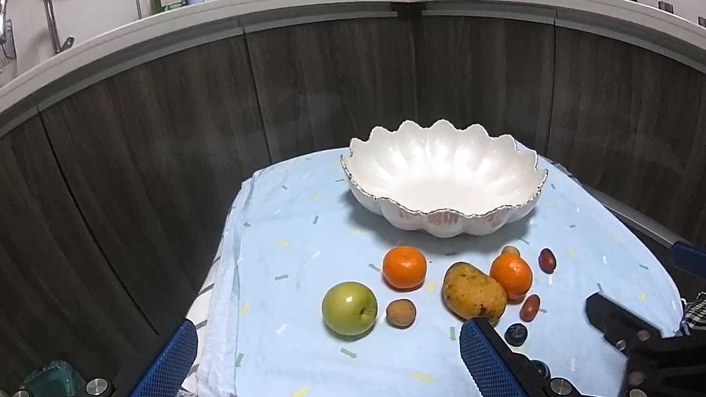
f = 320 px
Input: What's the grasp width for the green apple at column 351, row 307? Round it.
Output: around 5 centimeters
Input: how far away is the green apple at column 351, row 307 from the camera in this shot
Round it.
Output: around 26 centimeters
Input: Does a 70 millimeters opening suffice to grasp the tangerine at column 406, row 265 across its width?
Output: yes
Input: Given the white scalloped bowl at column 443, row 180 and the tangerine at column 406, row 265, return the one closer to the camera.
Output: the tangerine
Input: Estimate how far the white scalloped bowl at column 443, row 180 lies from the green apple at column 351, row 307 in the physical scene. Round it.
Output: around 30 centimeters
